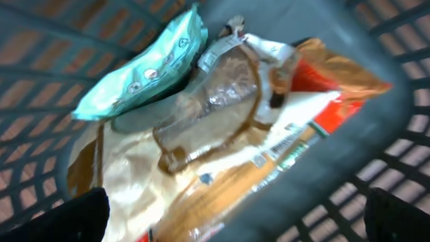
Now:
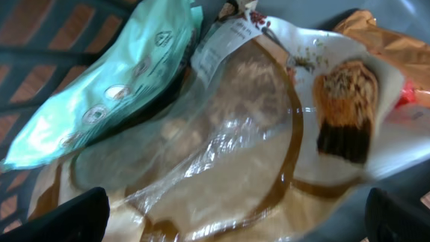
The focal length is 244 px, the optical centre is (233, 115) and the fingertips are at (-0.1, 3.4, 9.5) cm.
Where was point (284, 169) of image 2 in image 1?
[249, 116]
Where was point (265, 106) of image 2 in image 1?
[241, 82]
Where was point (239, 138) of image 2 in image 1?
[224, 100]
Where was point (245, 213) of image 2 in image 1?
[225, 139]
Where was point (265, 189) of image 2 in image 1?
[237, 127]
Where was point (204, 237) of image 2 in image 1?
[200, 154]
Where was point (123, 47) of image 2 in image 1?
[159, 45]
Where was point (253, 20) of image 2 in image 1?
[239, 36]
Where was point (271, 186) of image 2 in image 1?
[241, 125]
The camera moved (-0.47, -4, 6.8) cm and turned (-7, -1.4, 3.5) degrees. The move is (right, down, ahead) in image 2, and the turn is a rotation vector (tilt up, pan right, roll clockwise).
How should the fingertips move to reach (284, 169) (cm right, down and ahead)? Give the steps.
Same point in image 1: (249, 116)
Lens distortion: small
With the camera's turn undone = (249, 116) rotated by (7, 1.4, -3.5) degrees = (254, 85)
Shift in y = 85 - 169 = -84 px
Pixels from centre = 85 - 115 = -30 px
Depth = (focal length · move down - pixels from centre · move ahead) / shift = (244 · (-4) - (-30) · 6.8) / (-84) = (-976 - (-204)) / (-84) = -772 / (-84) = 9.2 cm
Right of the camera = (x - centre x) · depth / focal length = (284 - 233) · 9.2 / 244 = 1.9 cm
Down from the camera = (y - centre y) · depth / focal length = (169 - 115) · 9.2 / 244 = 2.0 cm
From the fingertips = (right, down, depth) - fingertips = (1.9, 2.0, 9.2) - (-0.1, 3.4, 9.5) = (2.0, -1.4, -0.3) cm
Between the fingers? maybe
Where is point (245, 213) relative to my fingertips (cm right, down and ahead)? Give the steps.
Same point in image 1: (225, 139)
Lens distortion: small
With the camera's turn undone = (225, 139) rotated by (7, 1.4, -3.5) degrees = (232, 109)
Shift in y = 109 - 213 = -104 px
Pixels from centre = 109 - 115 = -6 px
Depth = (focal length · move down - pixels from centre · move ahead) / shift = (244 · (-4) - (-6) · 6.8) / (-104) = (-976 - (-40.8)) / (-104) = -935.2 / (-104) = 9.0 cm
Right of the camera = (x - centre x) · depth / focal length = (245 - 233) · 9.0 / 244 = 0.4 cm
Down from the camera = (y - centre y) · depth / focal length = (213 - 115) · 9.0 / 244 = 3.6 cm
From the fingertips = (right, down, depth) - fingertips = (0.4, 3.6, 9.0) - (-0.1, 3.4, 9.5) = (0.5, 0.2, -0.5) cm
Between the fingers? yes
